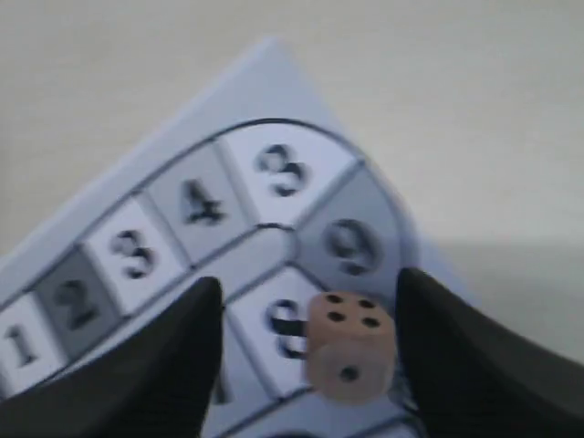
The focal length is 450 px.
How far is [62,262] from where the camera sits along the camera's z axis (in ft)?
0.768

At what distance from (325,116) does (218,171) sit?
5.5 cm

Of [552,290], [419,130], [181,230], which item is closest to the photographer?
[552,290]

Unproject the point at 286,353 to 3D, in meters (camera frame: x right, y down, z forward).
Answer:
(-0.002, 0.064, 0.190)

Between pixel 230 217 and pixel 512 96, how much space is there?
0.407 feet

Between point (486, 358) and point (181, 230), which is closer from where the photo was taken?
point (486, 358)

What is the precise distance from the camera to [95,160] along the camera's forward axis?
0.231 metres

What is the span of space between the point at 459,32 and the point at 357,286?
0.108 meters

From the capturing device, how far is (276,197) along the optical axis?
19.6cm

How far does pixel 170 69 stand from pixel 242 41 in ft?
0.129

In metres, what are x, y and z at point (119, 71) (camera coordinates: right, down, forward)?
(-0.087, -0.066, 0.229)

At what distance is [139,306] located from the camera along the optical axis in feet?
0.711

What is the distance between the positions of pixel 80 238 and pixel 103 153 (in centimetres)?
4.5

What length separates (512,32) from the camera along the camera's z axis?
17.1cm

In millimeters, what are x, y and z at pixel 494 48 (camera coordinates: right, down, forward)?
(77, -58, 173)

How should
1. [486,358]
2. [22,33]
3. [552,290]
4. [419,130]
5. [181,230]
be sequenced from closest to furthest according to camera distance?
[486,358]
[552,290]
[419,130]
[181,230]
[22,33]

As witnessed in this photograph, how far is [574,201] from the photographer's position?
15.9 centimetres

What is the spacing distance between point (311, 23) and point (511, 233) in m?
0.119

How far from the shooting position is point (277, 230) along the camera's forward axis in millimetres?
195

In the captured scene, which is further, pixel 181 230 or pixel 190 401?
pixel 181 230

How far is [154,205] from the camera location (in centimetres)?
21.7

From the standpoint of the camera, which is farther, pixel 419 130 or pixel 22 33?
pixel 22 33

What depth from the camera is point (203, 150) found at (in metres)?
0.210
